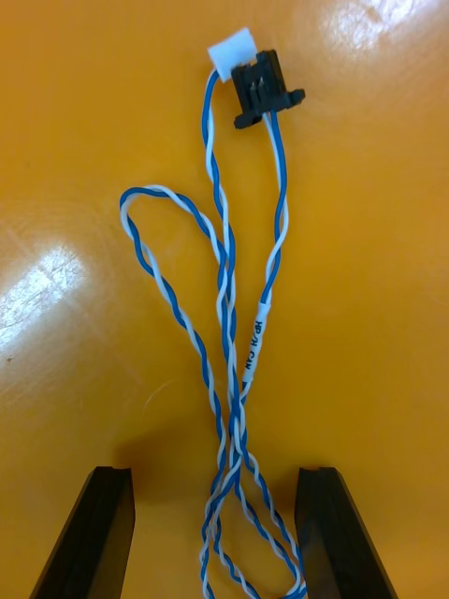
1. Estimate the camera's range to the black plug at <267, 86>.
7 cm
2. Estimate the camera's range to pixel <271, 280>.
8 cm
3. Estimate the camera's range to pixel <130, 39>.
7 cm
4. Estimate the camera's range to pixel <79, 57>.
7 cm
